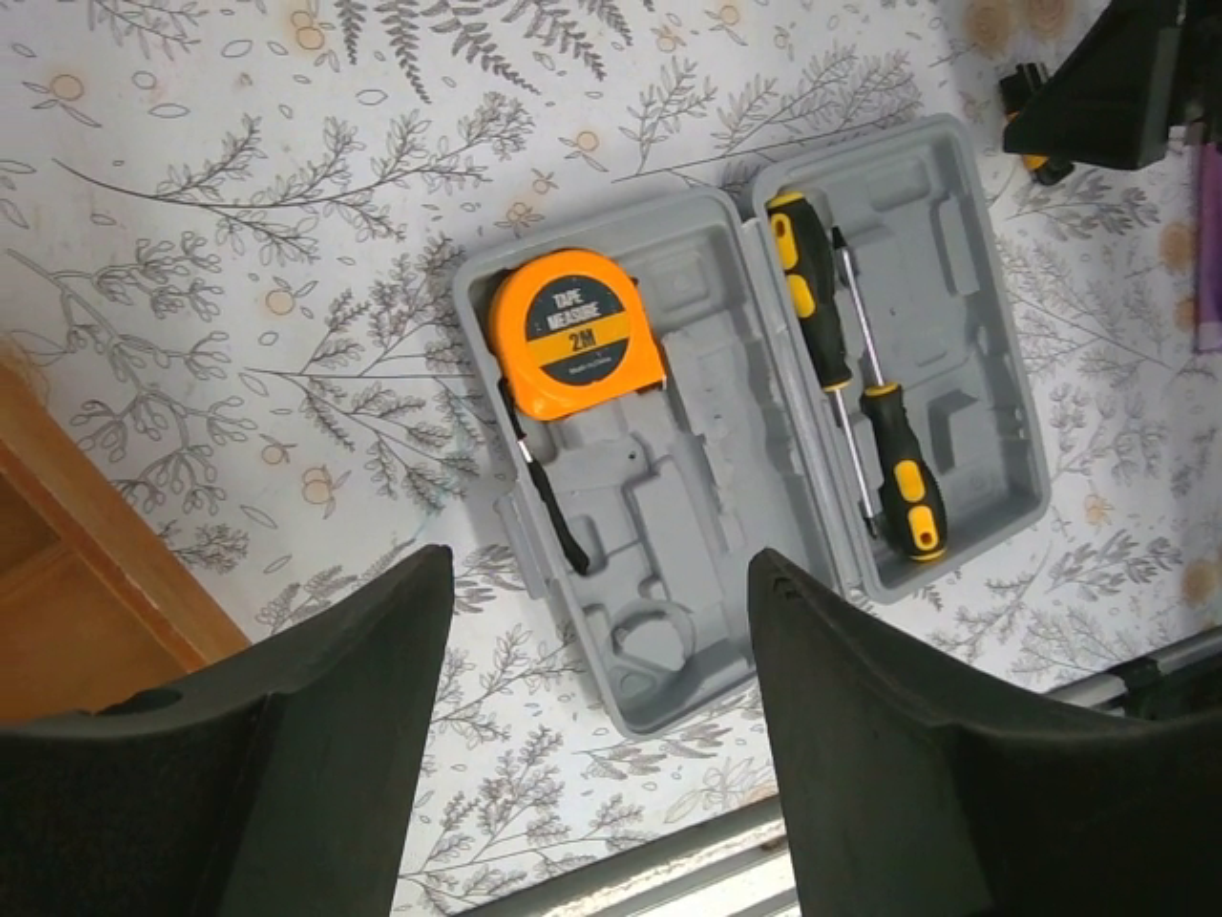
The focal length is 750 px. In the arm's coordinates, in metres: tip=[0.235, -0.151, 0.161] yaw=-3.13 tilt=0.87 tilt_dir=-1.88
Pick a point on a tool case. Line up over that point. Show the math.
Tool case: at (715, 467)
Where the gripper would land: (466, 494)
Offset right in the image ≈ 0.101 m
Offset up in the image ≈ 0.010 m
Image right, in the arm's axes = (cos(yaw), sin(yaw)) = (cos(-3.13), sin(-3.13)) = (-1.000, -0.012)
Image up, in the arm's axes = (-sin(yaw), cos(yaw)) = (0.012, -1.000)
Move = offset right × image right + offset up × image up = 0.101 × (-1.000, -0.012) + 0.010 × (0.012, -1.000) = (-0.101, -0.011) m
Target = tip + move = (0.235, -0.151) + (-0.101, -0.011) = (0.134, -0.162) m
Distance to move = √((-0.101)² + (-0.011)²) = 0.102 m
Lined up before the move (within 0.02 m)? 0.102 ≥ 0.02, so no
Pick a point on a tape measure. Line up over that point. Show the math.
Tape measure: at (575, 344)
Where the gripper would land: (466, 494)
Offset right in the image ≈ 0.036 m
Offset up in the image ≈ 0.057 m
Image right, in the arm's axes = (cos(yaw), sin(yaw)) = (cos(-3.13), sin(-3.13)) = (-1.000, -0.012)
Image up, in the arm's axes = (-sin(yaw), cos(yaw)) = (0.012, -1.000)
Move = offset right × image right + offset up × image up = 0.036 × (-1.000, -0.012) + 0.057 × (0.012, -1.000) = (-0.035, -0.057) m
Target = tip + move = (0.235, -0.151) + (-0.035, -0.057) = (0.200, -0.208) m
Distance to move = √((-0.035)² + (-0.057)²) = 0.067 m
Lined up before the move (within 0.02 m)? 0.067 ≥ 0.02, so no
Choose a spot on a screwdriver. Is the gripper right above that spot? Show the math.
Screwdriver: at (913, 507)
Where the gripper would land: (466, 494)
Offset right in the image ≈ 0.195 m
Offset up in the image ≈ -0.009 m
Image right, in the arm's axes = (cos(yaw), sin(yaw)) = (cos(-3.13), sin(-3.13)) = (-1.000, -0.012)
Image up, in the arm's axes = (-sin(yaw), cos(yaw)) = (0.012, -1.000)
Move = offset right × image right + offset up × image up = 0.195 × (-1.000, -0.012) + (-0.009) × (0.012, -1.000) = (-0.195, 0.007) m
Target = tip + move = (0.235, -0.151) + (-0.195, 0.007) = (0.040, -0.144) m
Distance to move = √((-0.195)² + 0.007²) = 0.195 m
Lined up (within 0.02 m)? 0.195 ≥ 0.02, so no
